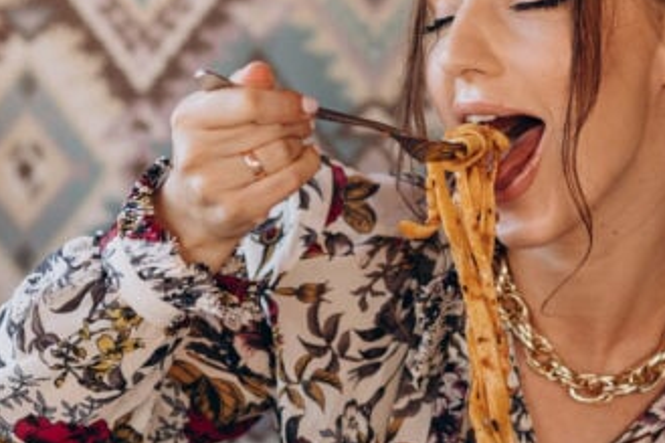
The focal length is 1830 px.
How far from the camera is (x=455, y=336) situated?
177 centimetres

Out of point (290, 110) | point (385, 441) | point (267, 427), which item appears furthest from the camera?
point (267, 427)

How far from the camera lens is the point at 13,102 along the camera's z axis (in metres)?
2.41

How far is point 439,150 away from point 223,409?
1.33 feet

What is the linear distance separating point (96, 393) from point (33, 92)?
930 millimetres

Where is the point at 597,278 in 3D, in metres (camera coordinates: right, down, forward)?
(0.26, 0.05, 1.77)

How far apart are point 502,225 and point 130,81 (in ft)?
2.83

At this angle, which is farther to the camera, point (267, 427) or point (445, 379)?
point (267, 427)

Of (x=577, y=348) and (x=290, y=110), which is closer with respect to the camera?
(x=290, y=110)

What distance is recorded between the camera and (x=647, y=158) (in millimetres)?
1816

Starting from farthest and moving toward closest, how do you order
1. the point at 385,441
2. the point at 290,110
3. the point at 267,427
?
the point at 267,427
the point at 385,441
the point at 290,110

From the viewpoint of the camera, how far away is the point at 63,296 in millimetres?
1518

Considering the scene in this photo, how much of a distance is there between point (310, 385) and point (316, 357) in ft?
0.09

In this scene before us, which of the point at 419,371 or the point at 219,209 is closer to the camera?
the point at 219,209

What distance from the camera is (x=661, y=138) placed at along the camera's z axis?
1836mm

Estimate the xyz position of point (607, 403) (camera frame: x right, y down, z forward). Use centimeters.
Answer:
(26, 17, 174)

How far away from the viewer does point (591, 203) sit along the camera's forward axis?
169 cm

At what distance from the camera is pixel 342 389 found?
1738mm

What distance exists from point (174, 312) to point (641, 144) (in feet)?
1.85

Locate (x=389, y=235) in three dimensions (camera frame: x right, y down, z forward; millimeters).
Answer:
(56, 14, 1801)

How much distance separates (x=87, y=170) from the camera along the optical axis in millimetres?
2401

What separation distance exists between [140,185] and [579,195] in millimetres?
421

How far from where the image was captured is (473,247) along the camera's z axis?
154 cm
